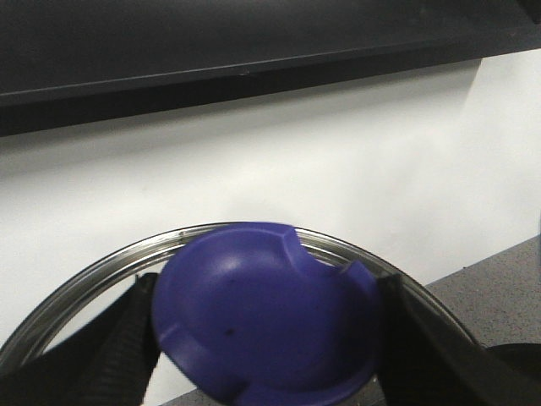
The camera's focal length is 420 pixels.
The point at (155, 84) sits 0.228 metres from the camera.
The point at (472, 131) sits 0.481 metres from the camera.
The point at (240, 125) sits 0.339 metres from the camera.
